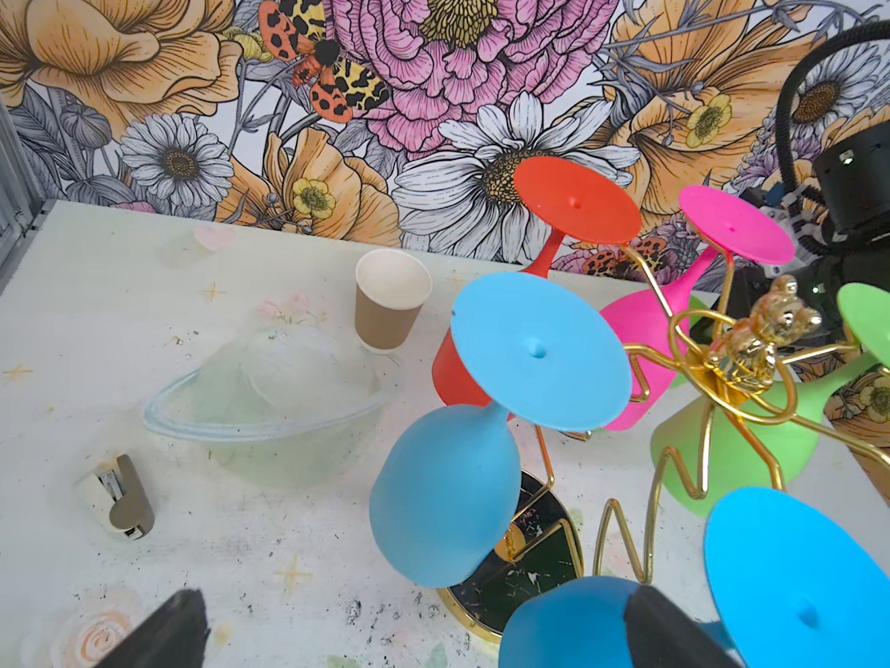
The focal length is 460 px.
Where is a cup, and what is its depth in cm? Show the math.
Pixel: (396, 283)
Opposite edges: (355, 300), (424, 301)
Span in pixels = sqrt((424 - 355)^2 + (301 - 300)^2) = 69 px
Real span ≈ 7.4 cm
Depth = focal length * real span / span in pixels = 460 * 7.4 / 69 = 49.3 cm
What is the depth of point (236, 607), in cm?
36.7
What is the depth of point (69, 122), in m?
0.532
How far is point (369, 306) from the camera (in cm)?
49.0
